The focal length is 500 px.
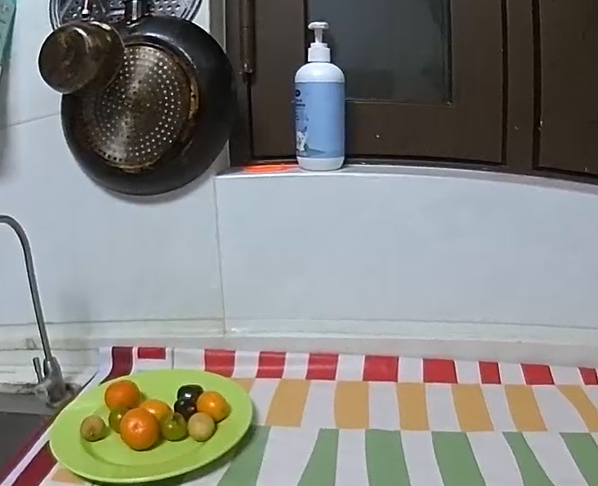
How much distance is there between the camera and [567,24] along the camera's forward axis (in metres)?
0.589

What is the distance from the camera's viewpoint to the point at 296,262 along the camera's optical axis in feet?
2.057

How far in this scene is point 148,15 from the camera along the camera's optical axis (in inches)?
21.84

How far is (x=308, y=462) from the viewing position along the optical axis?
0.434 m

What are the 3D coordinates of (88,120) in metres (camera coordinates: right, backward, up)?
(-0.250, -0.565, 0.161)

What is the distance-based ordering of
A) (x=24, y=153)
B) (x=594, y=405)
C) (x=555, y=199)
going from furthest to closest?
(x=24, y=153), (x=555, y=199), (x=594, y=405)

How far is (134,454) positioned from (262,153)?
0.410 meters

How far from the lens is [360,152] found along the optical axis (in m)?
0.658

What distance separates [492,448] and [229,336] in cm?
35.6

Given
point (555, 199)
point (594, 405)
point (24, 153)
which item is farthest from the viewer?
point (24, 153)

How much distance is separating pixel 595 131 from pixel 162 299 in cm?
64.2

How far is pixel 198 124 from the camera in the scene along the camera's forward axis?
560mm

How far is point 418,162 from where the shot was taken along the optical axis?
65.3 centimetres

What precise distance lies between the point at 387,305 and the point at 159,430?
320mm

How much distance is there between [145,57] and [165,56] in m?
0.024

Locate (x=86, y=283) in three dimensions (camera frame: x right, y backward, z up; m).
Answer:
(-0.295, -0.658, -0.044)

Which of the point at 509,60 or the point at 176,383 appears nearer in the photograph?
the point at 176,383

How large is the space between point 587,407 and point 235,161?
546mm

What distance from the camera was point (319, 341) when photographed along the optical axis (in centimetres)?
63.1

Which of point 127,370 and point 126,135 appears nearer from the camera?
point 126,135

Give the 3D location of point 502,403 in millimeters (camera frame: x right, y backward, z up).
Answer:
(238, -530, -177)

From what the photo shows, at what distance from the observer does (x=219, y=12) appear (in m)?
0.593

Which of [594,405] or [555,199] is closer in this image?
[594,405]
